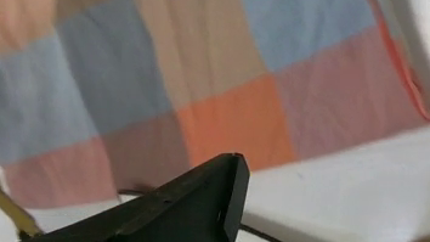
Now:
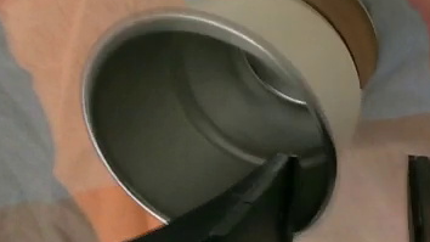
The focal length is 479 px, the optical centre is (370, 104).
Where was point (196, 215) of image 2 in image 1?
on the gripper
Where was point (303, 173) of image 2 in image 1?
moved
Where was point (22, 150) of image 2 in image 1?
out of view
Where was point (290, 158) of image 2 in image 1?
on the gripper
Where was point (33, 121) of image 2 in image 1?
out of view
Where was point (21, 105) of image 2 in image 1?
out of view
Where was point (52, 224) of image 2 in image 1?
out of view
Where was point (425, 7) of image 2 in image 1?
out of view
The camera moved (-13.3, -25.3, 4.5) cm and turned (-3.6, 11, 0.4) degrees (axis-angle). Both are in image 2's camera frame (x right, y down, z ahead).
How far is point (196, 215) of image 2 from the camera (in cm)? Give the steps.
In image 1: it moves with the camera, so can't triangulate
Depth ~ 9.6 cm
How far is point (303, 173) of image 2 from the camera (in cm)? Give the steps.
In image 1: it moved, so can't triangulate
Depth ~ 15.2 cm
